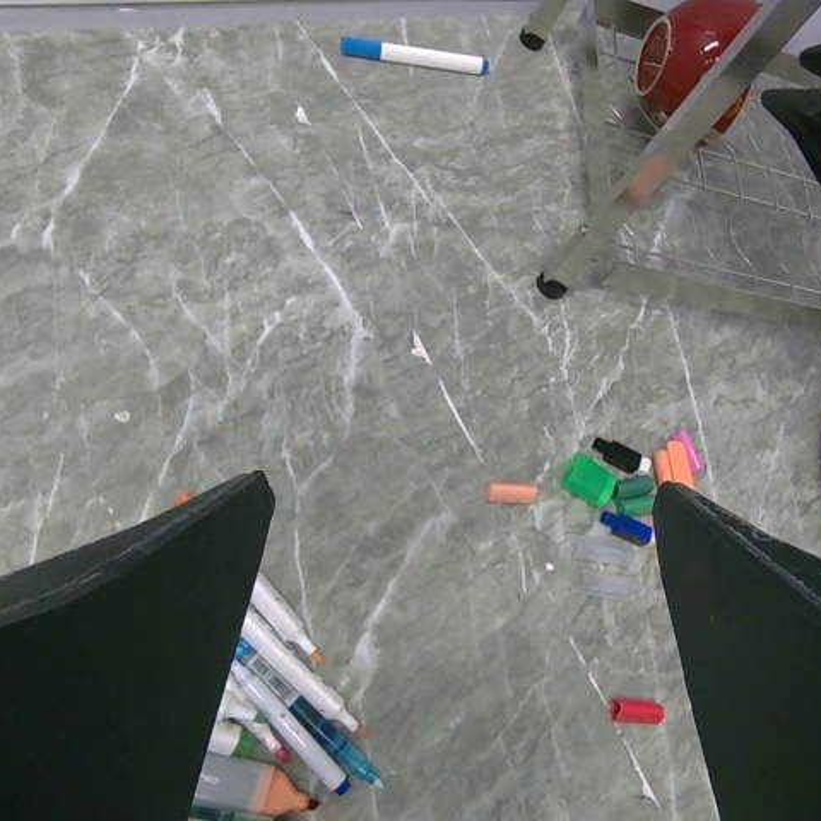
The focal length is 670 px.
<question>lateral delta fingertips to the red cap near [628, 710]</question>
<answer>Best guess: 0.087 meters to the right.</answer>
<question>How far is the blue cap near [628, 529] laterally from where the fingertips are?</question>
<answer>My estimate is 0.095 meters to the right.</answer>
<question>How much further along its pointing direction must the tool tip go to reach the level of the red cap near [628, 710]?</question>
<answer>0.033 meters forward.</answer>
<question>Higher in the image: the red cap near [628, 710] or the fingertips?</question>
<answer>The fingertips are higher in the image.</answer>
